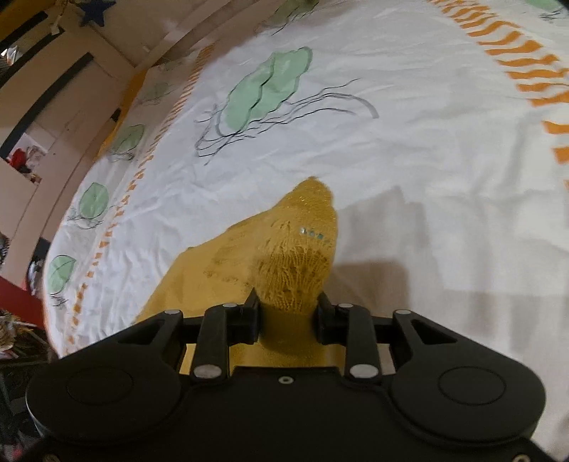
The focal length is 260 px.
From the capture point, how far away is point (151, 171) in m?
0.61

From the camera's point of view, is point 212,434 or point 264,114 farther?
point 264,114

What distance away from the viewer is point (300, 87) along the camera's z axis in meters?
0.37

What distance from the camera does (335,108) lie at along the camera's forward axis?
0.29 metres

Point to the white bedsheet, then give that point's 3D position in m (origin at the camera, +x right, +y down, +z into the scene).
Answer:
[408,149], at (0.106, -0.073, 0.206)

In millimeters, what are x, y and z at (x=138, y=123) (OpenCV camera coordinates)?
(-579, -427, 851)

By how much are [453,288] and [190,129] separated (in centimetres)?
64.3

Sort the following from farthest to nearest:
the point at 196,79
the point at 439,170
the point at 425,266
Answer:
the point at 196,79, the point at 439,170, the point at 425,266

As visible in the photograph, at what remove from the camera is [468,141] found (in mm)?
174

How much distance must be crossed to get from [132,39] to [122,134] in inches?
28.47

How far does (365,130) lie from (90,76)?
1.50 meters

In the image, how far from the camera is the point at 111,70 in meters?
1.02

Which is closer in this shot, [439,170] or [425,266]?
[425,266]

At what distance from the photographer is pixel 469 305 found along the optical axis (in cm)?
12.5

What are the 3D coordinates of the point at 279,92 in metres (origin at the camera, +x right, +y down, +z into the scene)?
(-0.014, -0.238, 0.406)

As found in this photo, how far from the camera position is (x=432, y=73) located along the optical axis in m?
0.23

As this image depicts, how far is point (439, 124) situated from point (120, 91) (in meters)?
1.52

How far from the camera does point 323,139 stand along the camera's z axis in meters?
0.28
